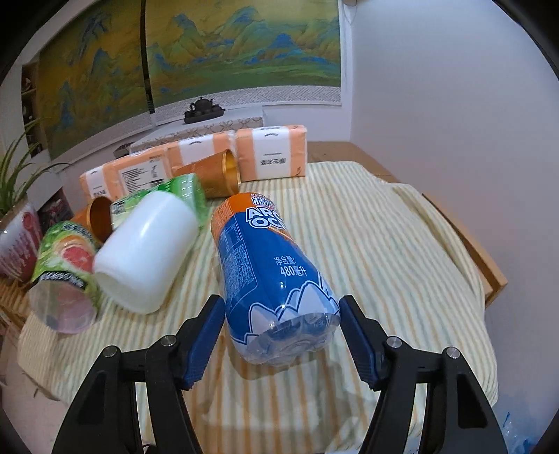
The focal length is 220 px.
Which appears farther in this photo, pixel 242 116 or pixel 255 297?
pixel 242 116

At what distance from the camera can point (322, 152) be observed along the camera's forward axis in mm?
1412

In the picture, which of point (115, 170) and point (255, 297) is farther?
point (115, 170)

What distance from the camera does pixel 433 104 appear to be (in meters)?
0.62

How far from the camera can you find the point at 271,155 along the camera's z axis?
32.0cm

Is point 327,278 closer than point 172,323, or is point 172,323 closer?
point 172,323

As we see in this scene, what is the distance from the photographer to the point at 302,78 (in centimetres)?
128.0

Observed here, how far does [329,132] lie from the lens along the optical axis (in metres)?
1.59

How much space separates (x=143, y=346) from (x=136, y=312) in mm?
39

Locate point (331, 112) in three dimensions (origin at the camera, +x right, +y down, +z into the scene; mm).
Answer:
(409, -1033, 1475)

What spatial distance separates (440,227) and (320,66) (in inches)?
64.00

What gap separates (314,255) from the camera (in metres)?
0.21

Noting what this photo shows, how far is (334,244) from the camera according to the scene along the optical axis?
22.5 cm

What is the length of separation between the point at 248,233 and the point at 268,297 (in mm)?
53

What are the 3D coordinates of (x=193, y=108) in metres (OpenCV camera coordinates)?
(-0.519, -0.795, 1.031)

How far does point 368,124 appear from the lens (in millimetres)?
1257

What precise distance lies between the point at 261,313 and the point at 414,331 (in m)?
0.13

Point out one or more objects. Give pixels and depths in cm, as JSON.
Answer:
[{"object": "cloth", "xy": [384, 244], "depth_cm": 21.8}, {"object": "blue cup", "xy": [269, 271], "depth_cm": 11.2}]
